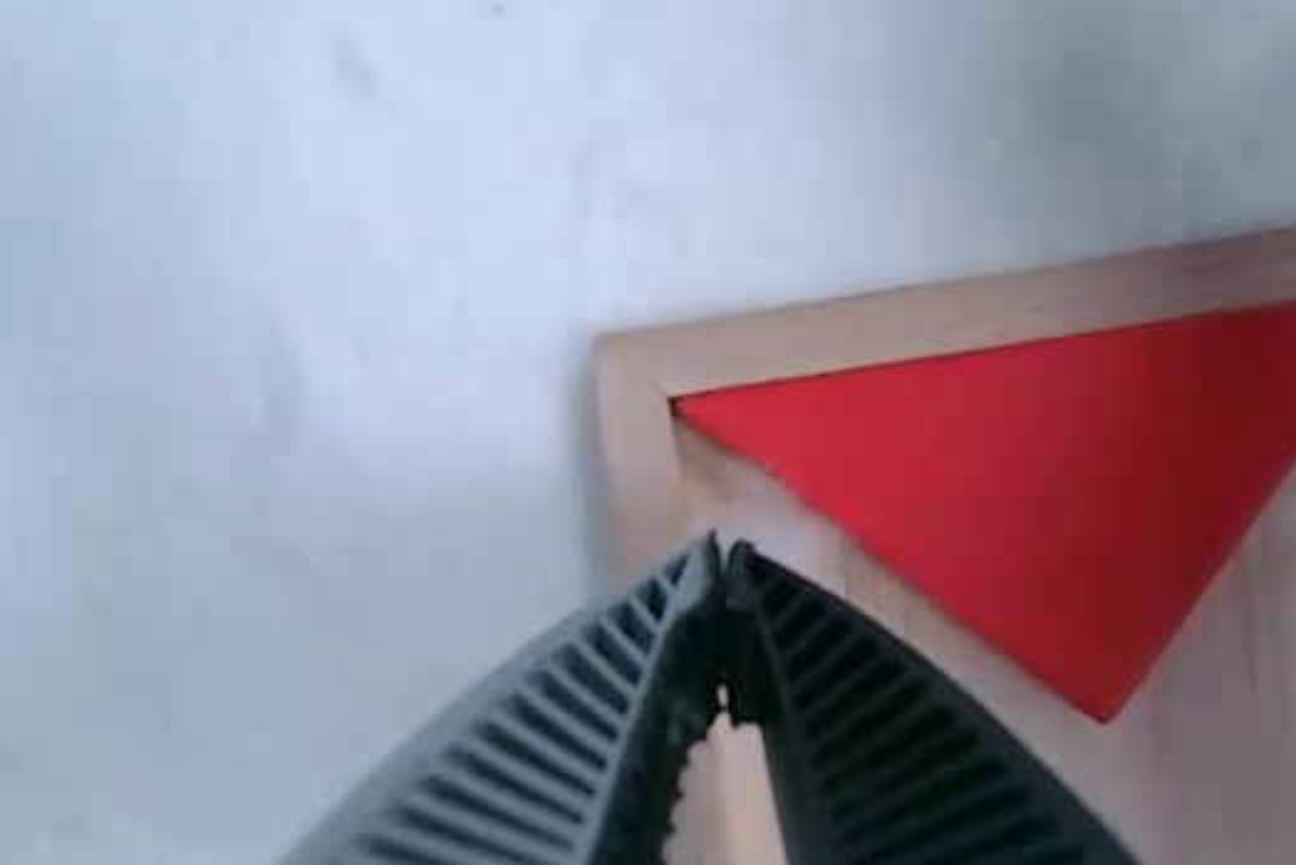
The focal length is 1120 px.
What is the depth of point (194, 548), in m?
0.16
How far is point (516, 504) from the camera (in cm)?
15.5
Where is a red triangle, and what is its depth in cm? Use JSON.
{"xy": [1064, 474], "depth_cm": 14.6}
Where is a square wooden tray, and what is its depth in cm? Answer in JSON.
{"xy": [965, 301], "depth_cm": 14.9}
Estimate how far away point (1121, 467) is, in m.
0.15
